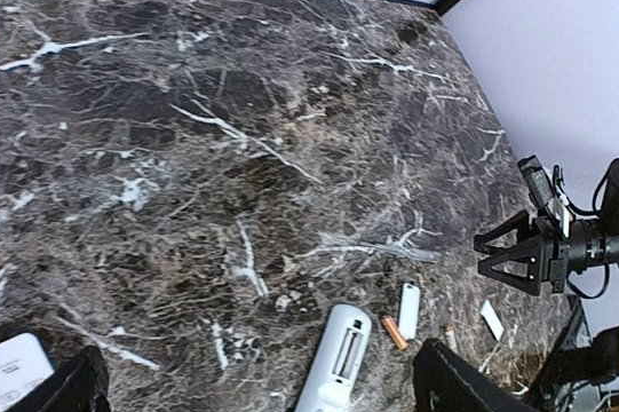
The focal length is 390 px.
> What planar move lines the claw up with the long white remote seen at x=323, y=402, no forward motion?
5.6 cm right and 21.5 cm down to line up with the long white remote seen at x=323, y=402.
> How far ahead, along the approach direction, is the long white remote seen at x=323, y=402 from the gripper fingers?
11.6 cm from the fingertips.
